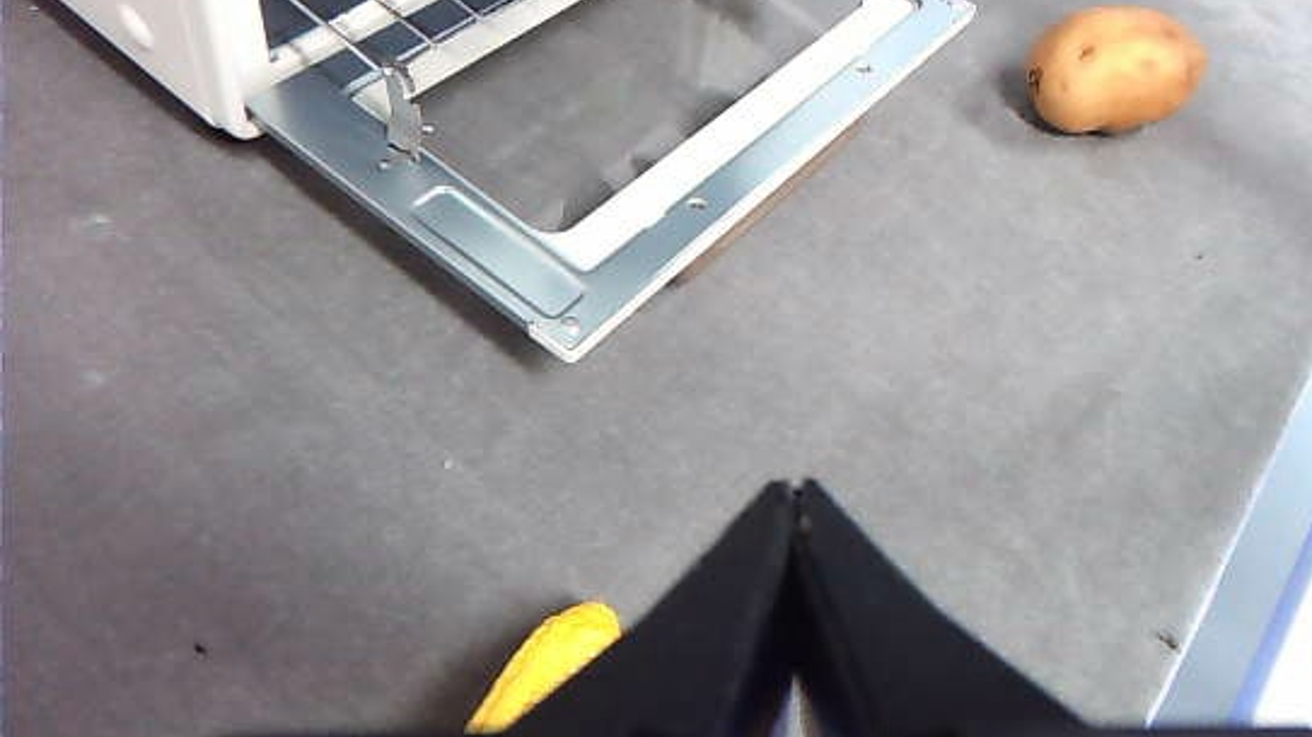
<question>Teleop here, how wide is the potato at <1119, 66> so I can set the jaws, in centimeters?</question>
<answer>Just about 6.1 centimeters.</answer>
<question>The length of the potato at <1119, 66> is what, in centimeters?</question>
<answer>Probably 8.9 centimeters.</answer>
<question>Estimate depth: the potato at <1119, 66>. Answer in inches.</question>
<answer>The camera is 21.2 inches from the potato at <1119, 66>.</answer>
